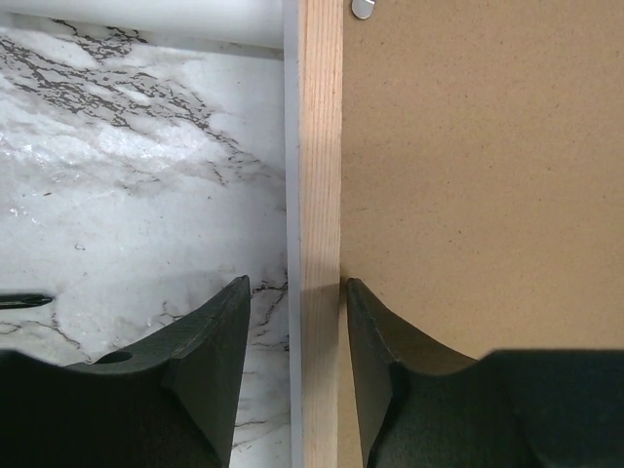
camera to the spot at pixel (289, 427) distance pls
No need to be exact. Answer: 185 mm
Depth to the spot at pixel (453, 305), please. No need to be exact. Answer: 172 mm
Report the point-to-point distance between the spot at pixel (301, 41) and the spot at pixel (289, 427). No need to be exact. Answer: 168 mm
